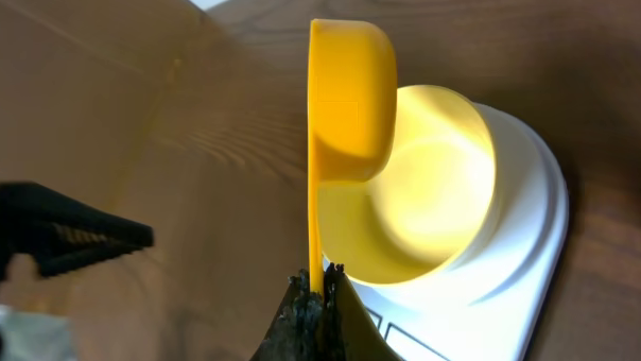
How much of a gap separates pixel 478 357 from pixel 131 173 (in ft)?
2.628

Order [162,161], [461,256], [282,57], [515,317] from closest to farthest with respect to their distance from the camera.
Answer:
[461,256] → [515,317] → [282,57] → [162,161]

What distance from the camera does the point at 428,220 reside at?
0.216 m

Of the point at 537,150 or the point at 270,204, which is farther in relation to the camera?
the point at 270,204

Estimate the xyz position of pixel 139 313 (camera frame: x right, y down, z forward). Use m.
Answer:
(-0.280, 0.206, 0.520)

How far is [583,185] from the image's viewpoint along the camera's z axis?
0.205m

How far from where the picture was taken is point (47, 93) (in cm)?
67.7

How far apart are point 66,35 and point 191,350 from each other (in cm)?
68.4

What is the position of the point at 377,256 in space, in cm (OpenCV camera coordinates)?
(3.6, 4.8, 22.0)

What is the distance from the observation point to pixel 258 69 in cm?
53.6

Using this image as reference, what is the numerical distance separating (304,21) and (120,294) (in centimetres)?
54.8

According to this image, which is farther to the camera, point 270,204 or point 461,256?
point 270,204

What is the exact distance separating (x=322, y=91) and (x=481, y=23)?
0.249 meters

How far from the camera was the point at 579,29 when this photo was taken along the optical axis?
0.780 ft

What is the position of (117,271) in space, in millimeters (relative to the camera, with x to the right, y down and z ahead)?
(-386, 172, 638)

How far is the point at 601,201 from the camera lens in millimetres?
197

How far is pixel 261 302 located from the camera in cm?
35.1

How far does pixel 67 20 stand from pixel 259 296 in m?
0.718

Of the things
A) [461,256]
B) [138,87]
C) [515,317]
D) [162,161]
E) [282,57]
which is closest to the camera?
[461,256]

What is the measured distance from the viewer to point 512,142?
0.202m

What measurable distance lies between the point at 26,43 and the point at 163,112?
274 mm

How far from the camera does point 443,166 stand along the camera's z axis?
0.220 meters
